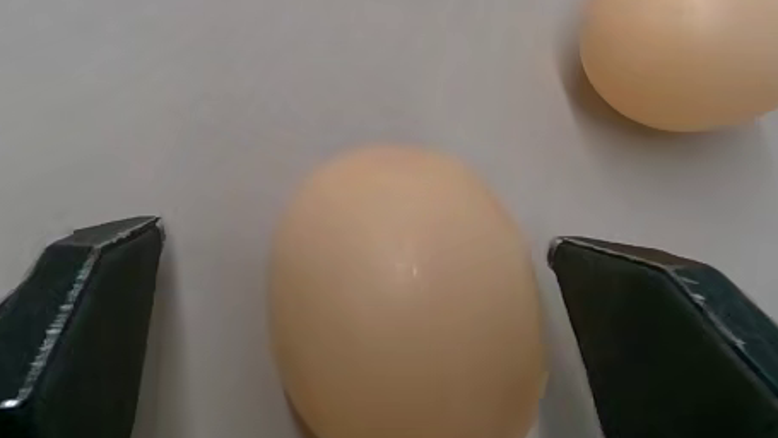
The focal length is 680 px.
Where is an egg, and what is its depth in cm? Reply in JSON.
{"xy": [406, 301], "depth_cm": 8.3}
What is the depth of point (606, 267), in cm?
8.7
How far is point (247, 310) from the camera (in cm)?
10.8
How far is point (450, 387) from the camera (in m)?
0.08
